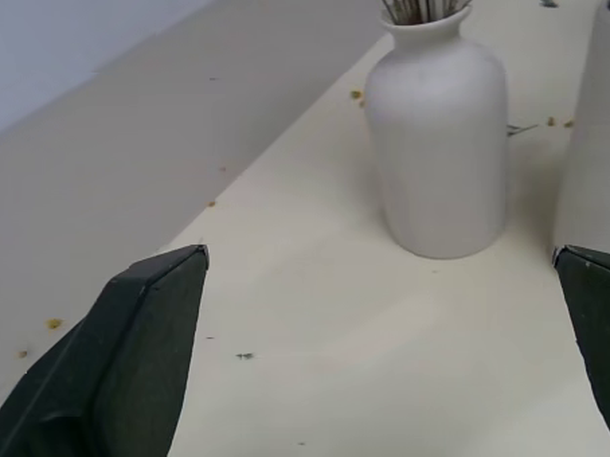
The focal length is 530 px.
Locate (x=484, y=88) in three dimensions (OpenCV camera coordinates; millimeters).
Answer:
(89, -70, 259)

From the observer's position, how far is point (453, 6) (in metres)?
0.250

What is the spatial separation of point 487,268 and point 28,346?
290 millimetres

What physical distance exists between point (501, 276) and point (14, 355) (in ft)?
0.997

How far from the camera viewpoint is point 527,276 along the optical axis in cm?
29.1

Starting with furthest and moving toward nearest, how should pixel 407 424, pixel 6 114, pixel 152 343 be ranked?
pixel 6 114 > pixel 407 424 > pixel 152 343

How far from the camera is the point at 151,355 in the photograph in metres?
0.074

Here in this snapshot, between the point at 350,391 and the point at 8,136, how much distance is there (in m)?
0.557

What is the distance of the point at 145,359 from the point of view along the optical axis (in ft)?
0.239

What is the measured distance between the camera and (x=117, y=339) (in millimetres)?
68

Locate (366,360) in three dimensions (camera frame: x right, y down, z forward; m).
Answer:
(0.032, 0.069, 0.277)

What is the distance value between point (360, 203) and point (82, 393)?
0.320m

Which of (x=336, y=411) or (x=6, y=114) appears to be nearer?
(x=336, y=411)

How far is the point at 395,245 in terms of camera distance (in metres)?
0.336

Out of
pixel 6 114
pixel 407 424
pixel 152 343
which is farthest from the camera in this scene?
pixel 6 114

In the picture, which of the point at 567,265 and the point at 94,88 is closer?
the point at 567,265

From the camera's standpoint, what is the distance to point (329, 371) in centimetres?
27.8

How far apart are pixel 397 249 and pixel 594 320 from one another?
0.811 feet

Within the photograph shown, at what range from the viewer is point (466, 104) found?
0.841 ft

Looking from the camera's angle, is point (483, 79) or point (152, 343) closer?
point (152, 343)

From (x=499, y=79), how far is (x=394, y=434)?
7.18 inches

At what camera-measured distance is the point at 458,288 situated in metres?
0.297

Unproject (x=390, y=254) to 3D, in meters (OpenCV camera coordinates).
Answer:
(0.054, 0.016, 0.331)
